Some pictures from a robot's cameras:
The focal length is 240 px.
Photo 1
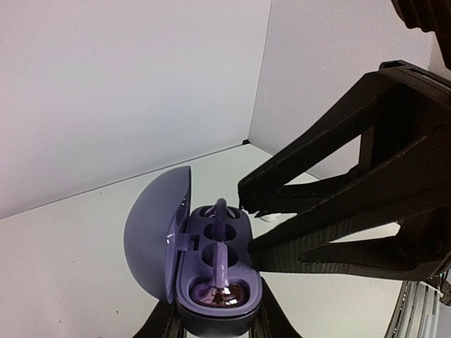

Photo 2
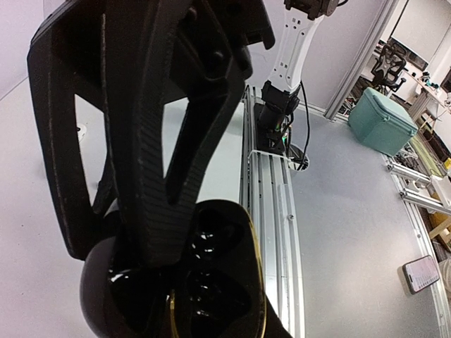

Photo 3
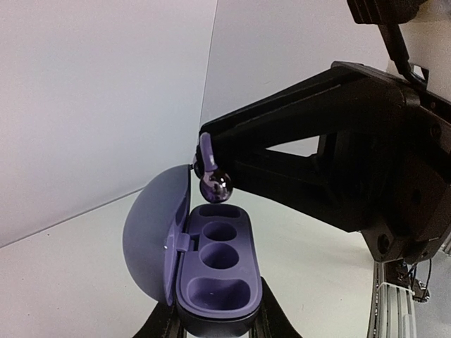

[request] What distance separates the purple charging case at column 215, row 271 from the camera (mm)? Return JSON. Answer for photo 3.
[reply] {"answer_mm": 71}
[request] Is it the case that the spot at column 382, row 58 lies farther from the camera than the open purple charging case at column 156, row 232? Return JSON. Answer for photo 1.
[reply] {"answer": true}
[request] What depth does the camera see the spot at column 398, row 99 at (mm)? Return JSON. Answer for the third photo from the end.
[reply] {"answer_mm": 73}
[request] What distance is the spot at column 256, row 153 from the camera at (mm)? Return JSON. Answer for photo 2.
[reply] {"answer_mm": 561}
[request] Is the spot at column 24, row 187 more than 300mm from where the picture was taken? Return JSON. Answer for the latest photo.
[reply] {"answer": true}
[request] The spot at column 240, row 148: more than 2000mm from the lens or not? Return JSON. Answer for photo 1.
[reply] {"answer": false}
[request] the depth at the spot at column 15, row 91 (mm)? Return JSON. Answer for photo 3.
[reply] {"answer_mm": 344}
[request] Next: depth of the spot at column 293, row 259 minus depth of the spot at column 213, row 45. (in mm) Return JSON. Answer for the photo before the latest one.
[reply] {"answer_mm": 310}
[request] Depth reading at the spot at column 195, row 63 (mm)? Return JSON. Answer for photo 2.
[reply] {"answer_mm": 78}
